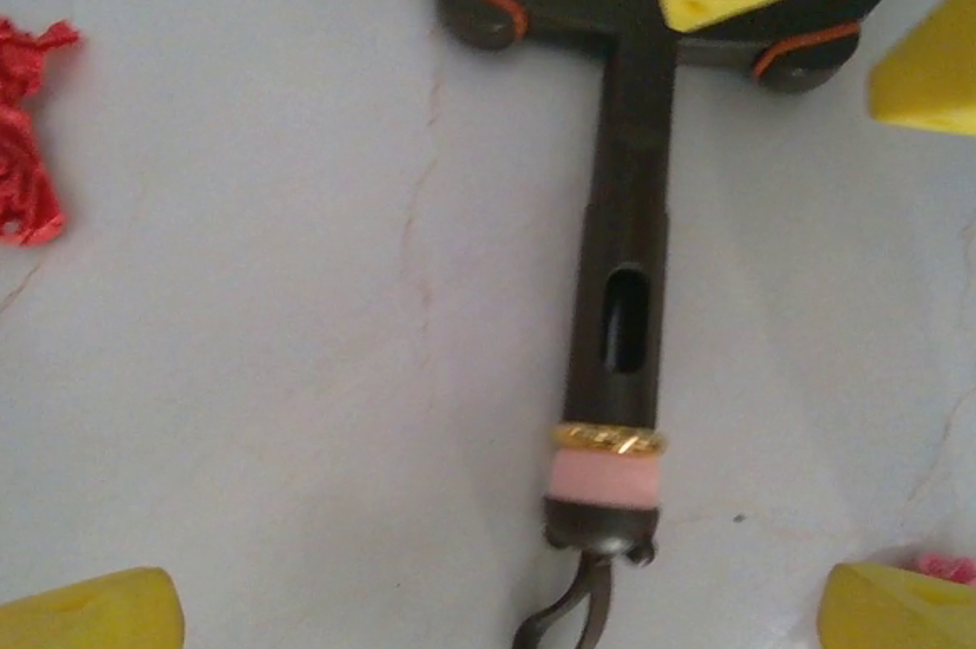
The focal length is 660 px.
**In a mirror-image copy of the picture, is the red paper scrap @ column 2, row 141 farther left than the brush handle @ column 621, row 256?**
no

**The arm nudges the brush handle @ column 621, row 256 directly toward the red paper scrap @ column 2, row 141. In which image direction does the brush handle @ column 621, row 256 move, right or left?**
left

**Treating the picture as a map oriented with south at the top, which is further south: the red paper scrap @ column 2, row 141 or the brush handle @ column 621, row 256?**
the red paper scrap

